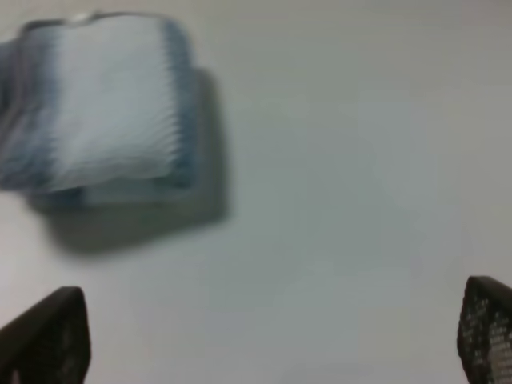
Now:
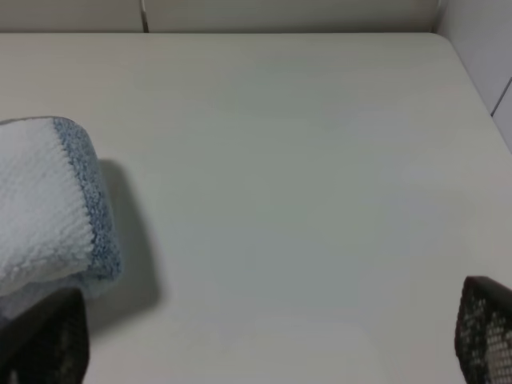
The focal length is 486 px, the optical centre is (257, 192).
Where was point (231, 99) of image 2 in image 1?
[334, 29]
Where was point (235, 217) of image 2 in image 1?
[311, 155]
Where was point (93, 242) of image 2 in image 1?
[176, 152]
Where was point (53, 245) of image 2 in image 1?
[141, 148]
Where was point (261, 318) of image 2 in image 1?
[314, 258]
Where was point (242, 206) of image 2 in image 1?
[320, 145]
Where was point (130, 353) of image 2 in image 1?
[191, 259]
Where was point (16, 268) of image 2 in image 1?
[104, 163]
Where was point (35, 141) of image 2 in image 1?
[139, 42]
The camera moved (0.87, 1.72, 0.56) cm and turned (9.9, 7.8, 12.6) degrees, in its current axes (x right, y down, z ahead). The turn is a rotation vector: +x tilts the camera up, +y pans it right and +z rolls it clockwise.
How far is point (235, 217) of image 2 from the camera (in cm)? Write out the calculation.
Match in image 1: (311, 155)
Lens distortion: small
Corrected for the turn = (311, 155) rotated by (-9.9, -7.8, -12.6) degrees = (245, 235)
Parallax in y = 235 - 217 = 18 px
Pixels from centre = 235 - 192 = 43 px
Depth = (focal length * move down - pixels from centre * move ahead) / parallax = (486 * 1.72 - 43 * 0.56) / 18 = (835.92 - 24.08) / 18 = 811.84 / 18 = 45.1 cm
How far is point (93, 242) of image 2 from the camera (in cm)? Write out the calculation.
Match in image 1: (176, 152)
Lens distortion: small
Corrected for the turn = (176, 152) rotated by (-9.9, -7.8, -12.6) degrees = (108, 263)
Parallax in y = 263 - 242 = 21 px
Pixels from centre = 263 - 192 = 71 px
Depth = (focal length * move down - pixels from centre * move ahead) / parallax = (486 * 1.72 - 71 * 0.56) / 21 = (835.92 - 39.76) / 21 = 796.16 / 21 = 37.9 cm
